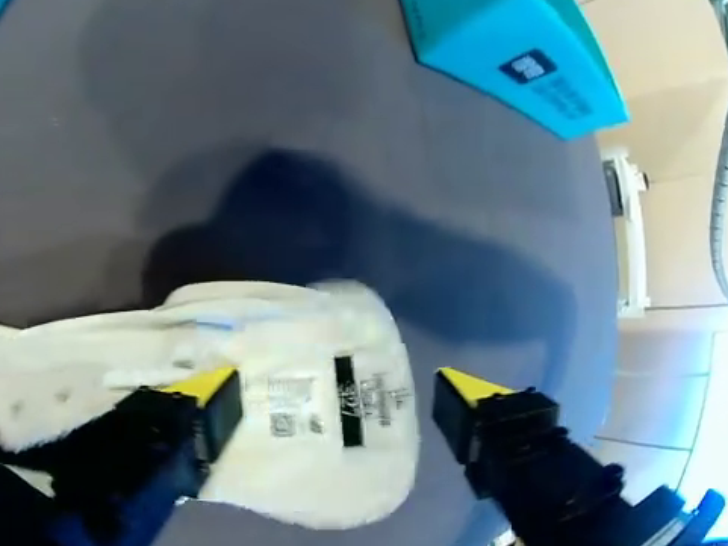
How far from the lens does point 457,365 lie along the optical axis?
27.0 centimetres

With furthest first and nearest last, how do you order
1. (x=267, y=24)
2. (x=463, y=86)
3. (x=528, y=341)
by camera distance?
1. (x=528, y=341)
2. (x=463, y=86)
3. (x=267, y=24)

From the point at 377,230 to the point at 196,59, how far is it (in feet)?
0.585

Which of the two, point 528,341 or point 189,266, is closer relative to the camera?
point 189,266

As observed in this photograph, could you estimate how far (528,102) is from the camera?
1.080 ft

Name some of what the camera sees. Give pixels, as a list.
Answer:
- shoe (289,339)

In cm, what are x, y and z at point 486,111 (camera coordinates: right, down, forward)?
(14.5, -18.3, 31.4)

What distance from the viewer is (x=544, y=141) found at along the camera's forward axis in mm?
396

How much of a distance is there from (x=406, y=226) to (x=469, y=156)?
117 mm

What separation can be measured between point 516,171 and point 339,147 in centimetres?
24.1

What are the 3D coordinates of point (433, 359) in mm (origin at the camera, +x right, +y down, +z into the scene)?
(58, 72, 254)

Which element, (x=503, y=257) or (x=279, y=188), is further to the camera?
(x=503, y=257)

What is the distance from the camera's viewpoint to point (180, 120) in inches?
6.04

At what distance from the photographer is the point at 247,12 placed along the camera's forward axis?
6.73 inches

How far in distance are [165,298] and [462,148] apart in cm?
27.9

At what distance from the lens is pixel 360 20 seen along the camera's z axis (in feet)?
0.742

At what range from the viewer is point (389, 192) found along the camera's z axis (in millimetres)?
233

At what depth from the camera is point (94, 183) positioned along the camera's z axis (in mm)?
127
